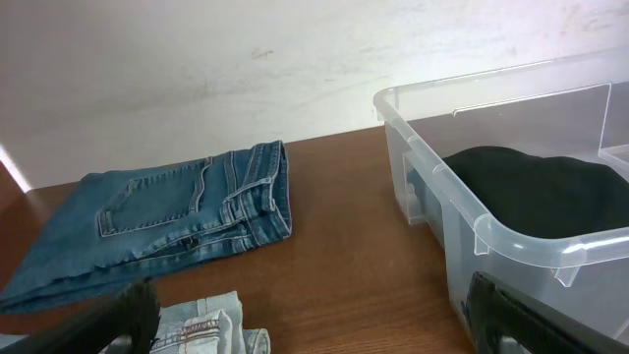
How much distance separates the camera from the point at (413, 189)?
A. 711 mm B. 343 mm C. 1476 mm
B. 343 mm

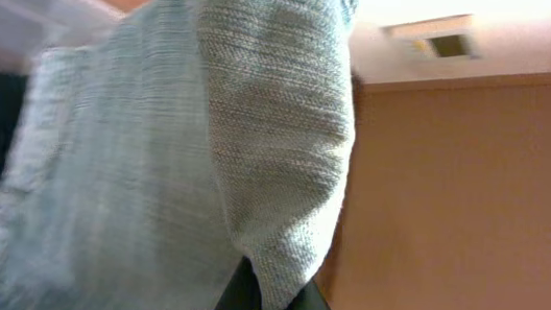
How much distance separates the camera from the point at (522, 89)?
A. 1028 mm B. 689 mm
B. 689 mm

